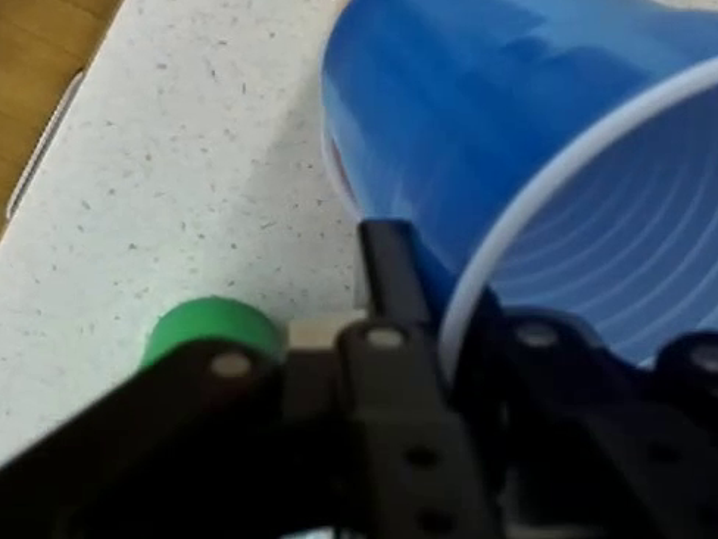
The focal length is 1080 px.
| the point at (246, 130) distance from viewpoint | 40 centimetres. |
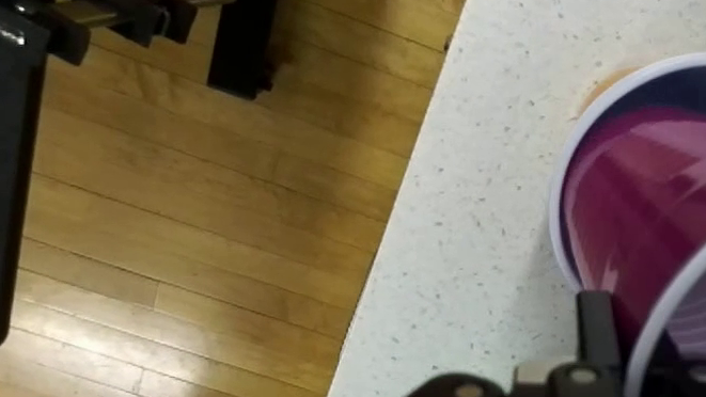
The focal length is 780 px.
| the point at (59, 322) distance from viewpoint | 135 centimetres. |
